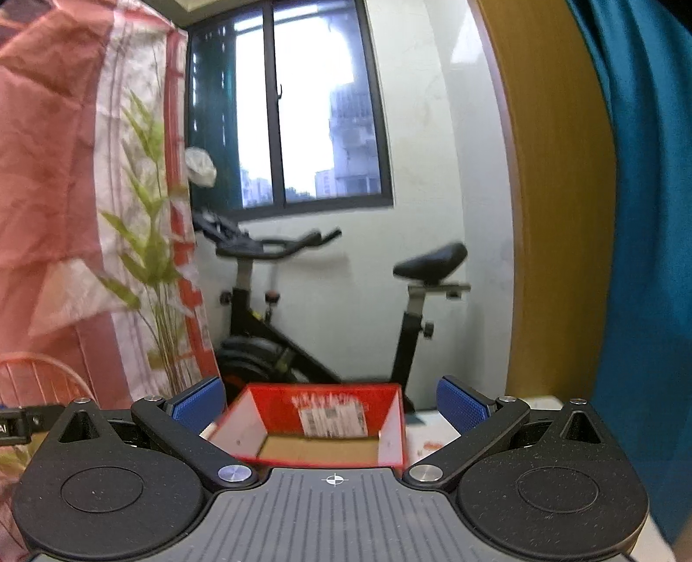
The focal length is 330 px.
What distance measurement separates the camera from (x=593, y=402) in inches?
18.66

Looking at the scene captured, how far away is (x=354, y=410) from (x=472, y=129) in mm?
908

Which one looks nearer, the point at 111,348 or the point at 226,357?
the point at 111,348

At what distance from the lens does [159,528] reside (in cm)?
3.6

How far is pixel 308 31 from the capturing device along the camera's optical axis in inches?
51.02

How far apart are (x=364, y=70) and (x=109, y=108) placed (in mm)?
1167

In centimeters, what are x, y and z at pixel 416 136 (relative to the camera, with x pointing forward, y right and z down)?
(118.8, 28.5, -57.9)

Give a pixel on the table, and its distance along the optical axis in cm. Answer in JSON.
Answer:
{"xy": [427, 433], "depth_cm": 61.0}

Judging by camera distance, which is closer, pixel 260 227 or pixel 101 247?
pixel 101 247

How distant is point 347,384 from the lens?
41.67 inches

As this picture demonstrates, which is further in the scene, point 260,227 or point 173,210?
point 260,227

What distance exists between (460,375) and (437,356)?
14.3 cm

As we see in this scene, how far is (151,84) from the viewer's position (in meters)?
0.67

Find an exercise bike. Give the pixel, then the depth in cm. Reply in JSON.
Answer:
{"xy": [287, 346], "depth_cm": 108.3}

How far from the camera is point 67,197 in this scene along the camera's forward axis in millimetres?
442

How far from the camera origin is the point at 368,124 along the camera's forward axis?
1351 millimetres

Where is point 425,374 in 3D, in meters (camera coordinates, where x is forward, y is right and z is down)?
(1.332, 0.346, 0.397)

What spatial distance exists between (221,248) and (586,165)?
3.156ft

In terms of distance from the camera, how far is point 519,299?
0.67 m

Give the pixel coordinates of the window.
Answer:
[298, 106]
